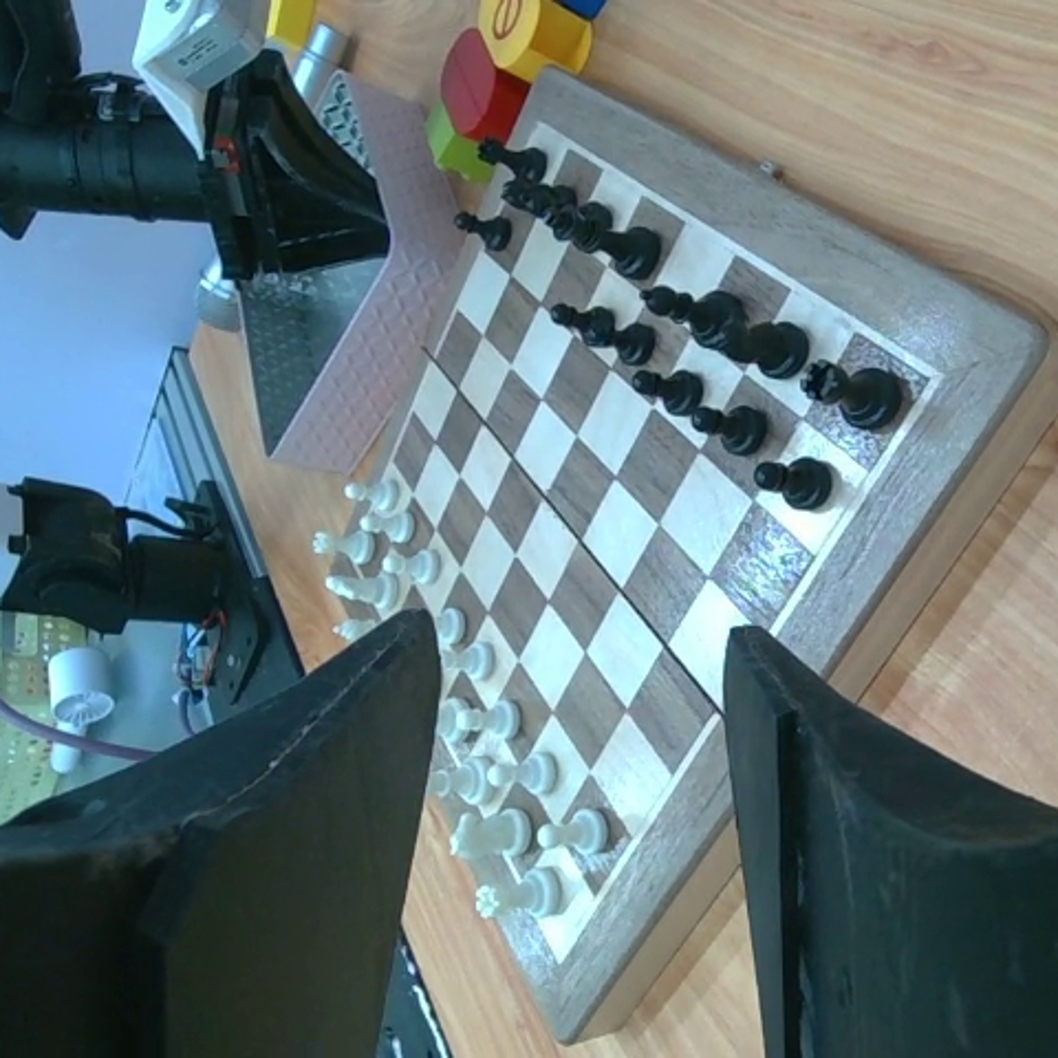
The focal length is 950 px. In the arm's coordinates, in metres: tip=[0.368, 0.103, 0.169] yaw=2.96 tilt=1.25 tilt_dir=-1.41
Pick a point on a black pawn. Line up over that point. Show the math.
Black pawn: pixel (801, 479)
Where the gripper would land: (1013, 677)
Error right in the image ≈ -0.044 m
Error up in the image ≈ 0.058 m
Image right, in the arm's axes = (cos(yaw), sin(yaw)) = (cos(2.96), sin(2.96)) = (-0.984, 0.181)
Image up, in the arm's axes = (-sin(yaw), cos(yaw)) = (-0.181, -0.984)
Move = error right × image right + error up × image up = -0.044 × (-0.984, 0.181) + 0.058 × (-0.181, -0.984) = (0.033, -0.065) m
New position = tip + move = (0.368, 0.103) + (0.033, -0.065) = (0.401, 0.038) m
Length of the move = √(0.033² + (-0.065)²) = 0.073 m
Lined up to begin with (within 0.02 m)? 0.073 ≥ 0.02, so no
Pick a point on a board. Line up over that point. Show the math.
Board: pixel (536, 446)
Where the gripper would land: (1013, 677)
Error right in the image ≈ -0.179 m
Error up in the image ≈ 0.102 m
Image right, in the arm's axes = (cos(yaw), sin(yaw)) = (cos(2.96), sin(2.96)) = (-0.984, 0.181)
Image up, in the arm's axes = (-sin(yaw), cos(yaw)) = (-0.181, -0.984)
Move = error right × image right + error up × image up = -0.179 × (-0.984, 0.181) + 0.102 × (-0.181, -0.984) = (0.158, -0.133) m
New position = tip + move = (0.368, 0.103) + (0.158, -0.133) = (0.526, -0.030) m
Length of the move = √(0.158² + (-0.133)²) = 0.207 m
Lined up to begin with (within 0.02 m)? 0.207 ≥ 0.02, so no
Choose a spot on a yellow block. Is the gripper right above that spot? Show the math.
Yellow block: pixel (530, 54)
Where the gripper would land: (1013, 677)
Error right in the image ≈ -0.181 m
Error up in the image ≈ 0.288 m
Image right, in the arm's axes = (cos(yaw), sin(yaw)) = (cos(2.96), sin(2.96)) = (-0.984, 0.181)
Image up, in the arm's axes = (-sin(yaw), cos(yaw)) = (-0.181, -0.984)
Move = error right × image right + error up × image up = -0.181 × (-0.984, 0.181) + 0.288 × (-0.181, -0.984) = (0.126, -0.316) m
New position = tip + move = (0.368, 0.103) + (0.126, -0.316) = (0.494, -0.213) m
Length of the move = √(0.126² + (-0.316)²) = 0.340 m
Lined up (within 0.02 m)? 0.340 ≥ 0.02, so no
